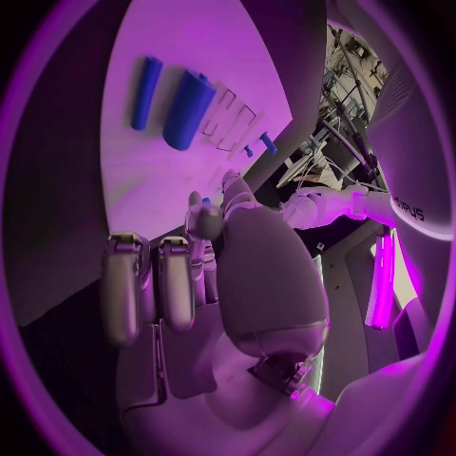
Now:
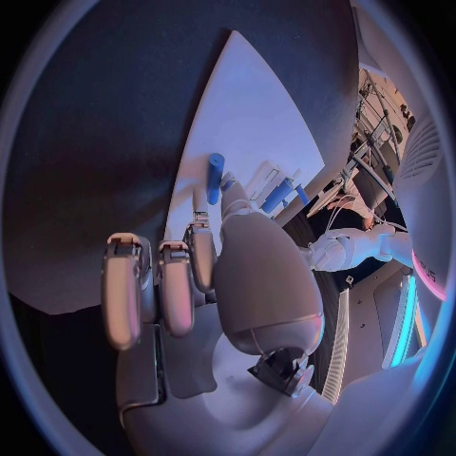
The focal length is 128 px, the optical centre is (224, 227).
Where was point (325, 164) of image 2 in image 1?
[293, 118]
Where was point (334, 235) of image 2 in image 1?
[305, 192]
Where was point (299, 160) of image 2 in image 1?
[263, 97]
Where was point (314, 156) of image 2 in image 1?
[281, 100]
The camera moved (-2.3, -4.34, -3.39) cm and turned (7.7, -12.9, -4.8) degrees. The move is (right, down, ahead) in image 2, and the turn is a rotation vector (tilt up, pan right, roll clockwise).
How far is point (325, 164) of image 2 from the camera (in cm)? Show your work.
Match in image 1: (293, 118)
Lens distortion: too large to triangulate
Depth by eye ≈ 30.2 cm
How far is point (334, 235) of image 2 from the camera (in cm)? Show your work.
Match in image 1: (305, 192)
Lens distortion: too large to triangulate
Depth by eye ≈ 33.1 cm
